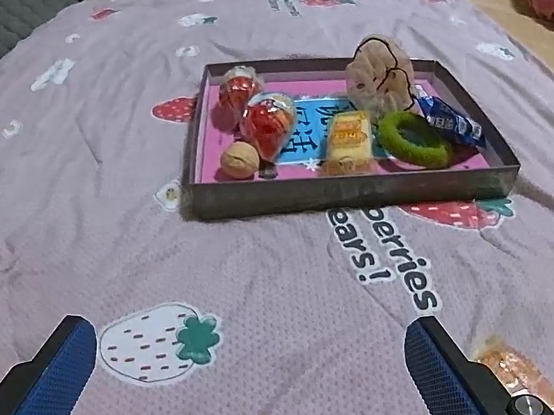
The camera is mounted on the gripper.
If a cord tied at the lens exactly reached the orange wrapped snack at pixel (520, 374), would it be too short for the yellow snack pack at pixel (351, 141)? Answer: yes
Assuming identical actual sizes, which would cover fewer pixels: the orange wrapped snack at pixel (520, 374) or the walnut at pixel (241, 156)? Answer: the walnut
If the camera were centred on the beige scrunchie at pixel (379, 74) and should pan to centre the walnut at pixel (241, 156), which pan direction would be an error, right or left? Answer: right
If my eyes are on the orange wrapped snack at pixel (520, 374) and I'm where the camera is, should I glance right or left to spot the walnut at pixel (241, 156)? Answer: left
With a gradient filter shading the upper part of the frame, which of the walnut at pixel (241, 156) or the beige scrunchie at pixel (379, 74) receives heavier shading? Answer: the beige scrunchie
